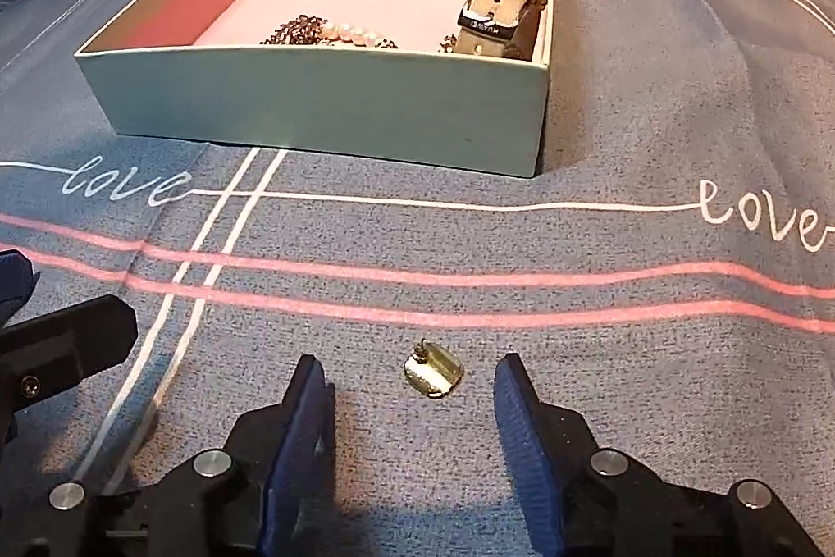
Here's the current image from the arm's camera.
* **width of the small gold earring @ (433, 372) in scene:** 1.5 centimetres.
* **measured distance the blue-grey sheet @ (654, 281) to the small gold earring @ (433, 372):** 6.8 centimetres.
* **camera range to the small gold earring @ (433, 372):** 12.8 centimetres.
